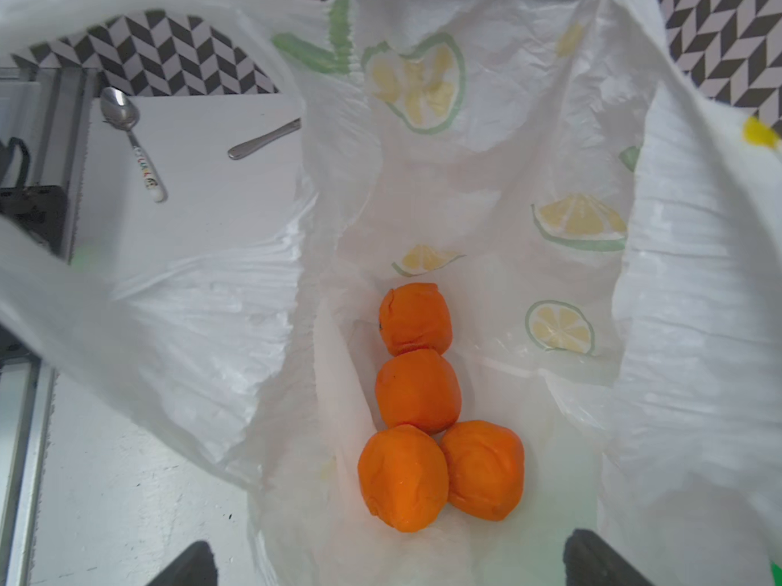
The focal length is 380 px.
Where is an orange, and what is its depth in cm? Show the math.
Location: (400, 466)
Edge pixels: (361, 487), (447, 470)
Size in the image = √((447 - 361)² + (487 - 470)²) = 88 px
Physical size ≈ 6.5 cm
Distance = focal length · physical size / size in the image = 380 · 6.5 / 88 = 28.1 cm
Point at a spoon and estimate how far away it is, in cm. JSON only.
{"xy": [119, 111], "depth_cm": 48.9}
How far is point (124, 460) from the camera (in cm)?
32.2
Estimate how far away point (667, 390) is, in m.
0.11
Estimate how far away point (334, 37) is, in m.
0.15
